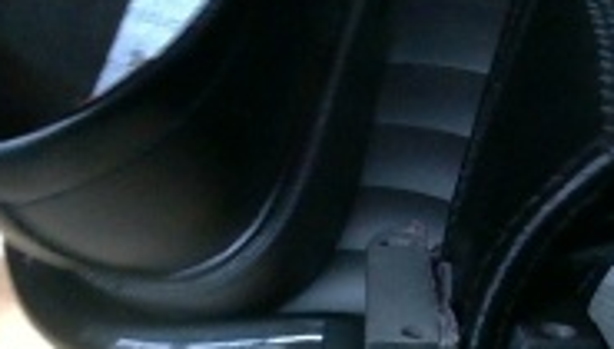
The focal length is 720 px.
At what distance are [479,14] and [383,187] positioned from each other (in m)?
0.058

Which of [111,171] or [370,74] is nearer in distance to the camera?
[111,171]

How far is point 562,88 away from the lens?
88 mm

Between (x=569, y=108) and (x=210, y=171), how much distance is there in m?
0.086

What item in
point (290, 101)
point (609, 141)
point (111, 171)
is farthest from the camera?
point (290, 101)

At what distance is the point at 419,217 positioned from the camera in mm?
198

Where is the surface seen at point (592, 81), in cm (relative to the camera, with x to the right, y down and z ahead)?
(3.4, -1.1, 8.3)

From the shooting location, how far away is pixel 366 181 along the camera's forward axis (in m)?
0.205

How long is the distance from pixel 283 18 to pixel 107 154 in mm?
51

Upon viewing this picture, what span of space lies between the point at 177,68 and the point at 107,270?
2.26 inches

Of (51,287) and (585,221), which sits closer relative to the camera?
(585,221)

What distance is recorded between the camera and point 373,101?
8.18 inches

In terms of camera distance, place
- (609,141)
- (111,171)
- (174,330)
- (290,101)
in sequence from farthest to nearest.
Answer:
(174,330), (290,101), (111,171), (609,141)

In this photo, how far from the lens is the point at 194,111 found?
140 mm

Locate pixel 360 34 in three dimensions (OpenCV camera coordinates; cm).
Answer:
(1.4, -3.6, 19.2)

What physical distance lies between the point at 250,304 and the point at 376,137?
0.194ft

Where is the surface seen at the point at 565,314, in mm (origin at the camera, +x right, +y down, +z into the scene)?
(30, 16, 80)

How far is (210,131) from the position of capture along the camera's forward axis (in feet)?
0.483

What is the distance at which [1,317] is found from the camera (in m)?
0.350

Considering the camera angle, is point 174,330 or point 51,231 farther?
point 174,330

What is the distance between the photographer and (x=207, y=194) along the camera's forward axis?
0.159 metres

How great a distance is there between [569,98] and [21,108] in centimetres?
13.7

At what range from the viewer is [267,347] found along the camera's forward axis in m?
0.190
